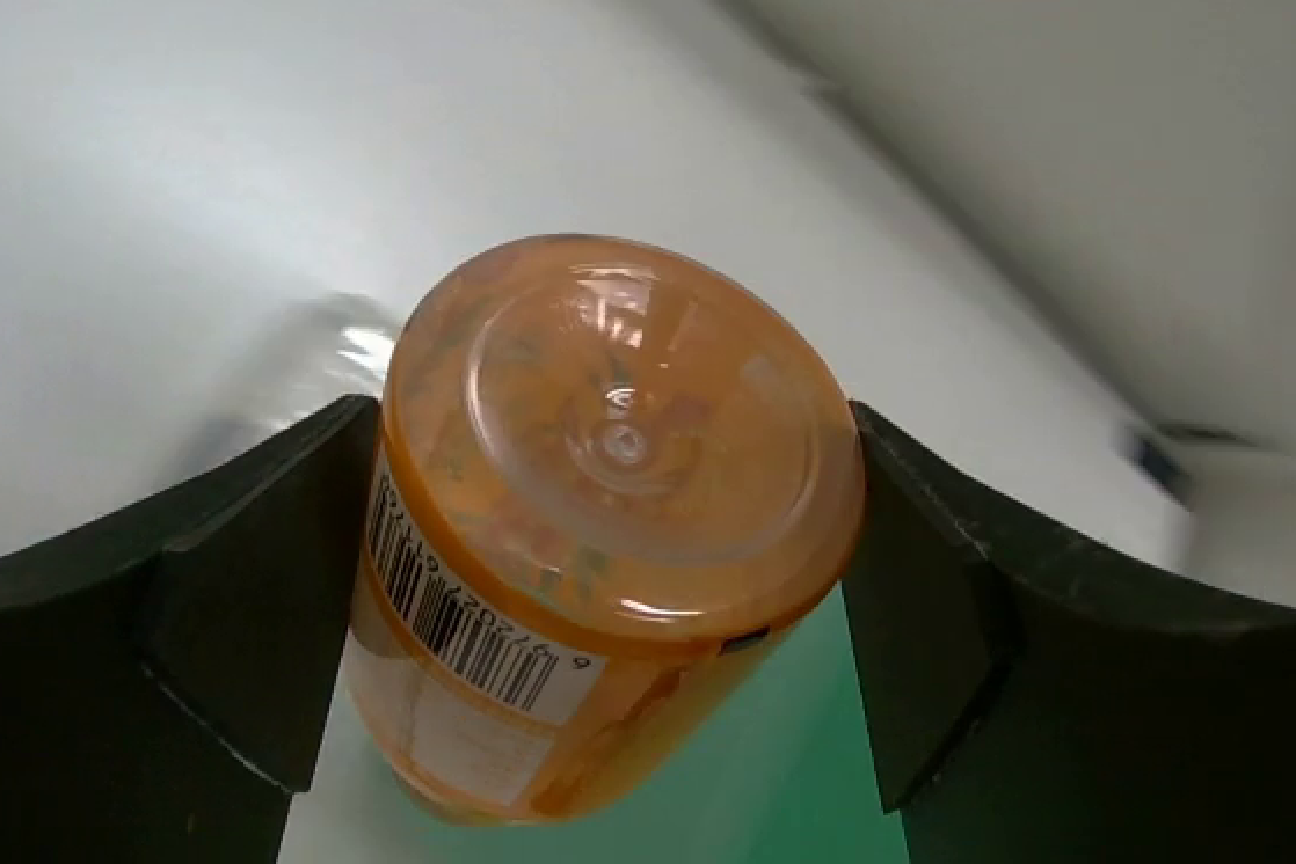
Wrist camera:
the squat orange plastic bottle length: 8.4 centimeters
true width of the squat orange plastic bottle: 5.6 centimeters
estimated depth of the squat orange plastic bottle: 10.6 centimeters
